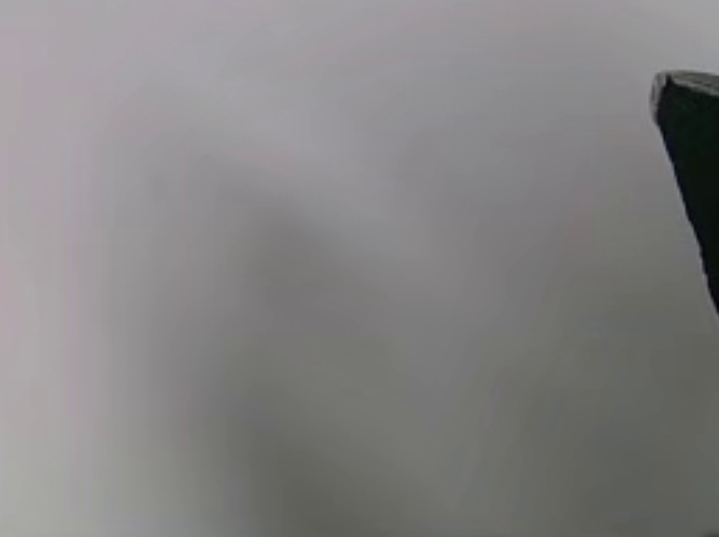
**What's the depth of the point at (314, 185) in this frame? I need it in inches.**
7.1

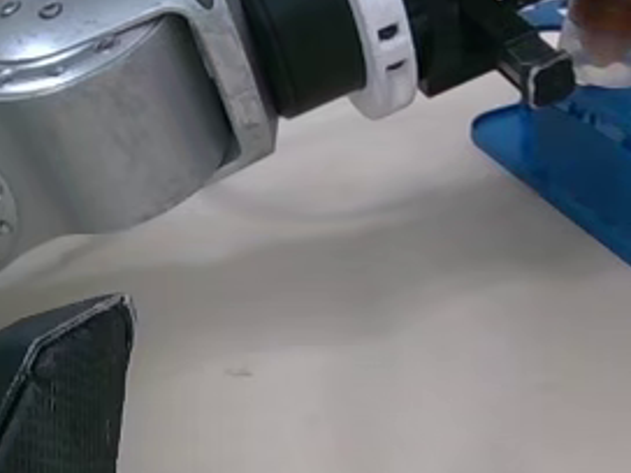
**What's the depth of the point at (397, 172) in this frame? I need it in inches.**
13.2

